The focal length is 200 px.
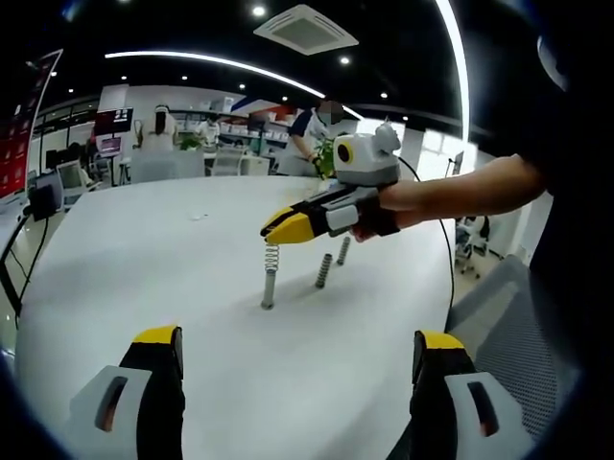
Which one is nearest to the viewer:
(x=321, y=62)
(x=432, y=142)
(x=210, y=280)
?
(x=210, y=280)

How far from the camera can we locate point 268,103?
4619 millimetres

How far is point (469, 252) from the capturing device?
273.3 cm

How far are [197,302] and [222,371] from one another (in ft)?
0.356

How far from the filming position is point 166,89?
2887mm

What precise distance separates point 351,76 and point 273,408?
16.160ft

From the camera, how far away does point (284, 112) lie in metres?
4.937

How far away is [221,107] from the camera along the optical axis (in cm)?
393.9

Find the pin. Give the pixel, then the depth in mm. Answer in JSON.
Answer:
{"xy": [268, 290], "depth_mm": 244}

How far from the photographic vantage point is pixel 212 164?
2606 mm

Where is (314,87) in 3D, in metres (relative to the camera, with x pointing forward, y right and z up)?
(4.186, 0.234, 3.831)

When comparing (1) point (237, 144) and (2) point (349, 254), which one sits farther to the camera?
(1) point (237, 144)

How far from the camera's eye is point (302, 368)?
179 millimetres

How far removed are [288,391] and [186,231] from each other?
390mm

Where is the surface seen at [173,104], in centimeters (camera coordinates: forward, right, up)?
(312.9, -297.9, 298.3)

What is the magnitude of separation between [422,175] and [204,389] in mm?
5568

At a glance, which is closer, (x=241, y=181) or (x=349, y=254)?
(x=349, y=254)

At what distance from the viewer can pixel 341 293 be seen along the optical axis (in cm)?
31.1
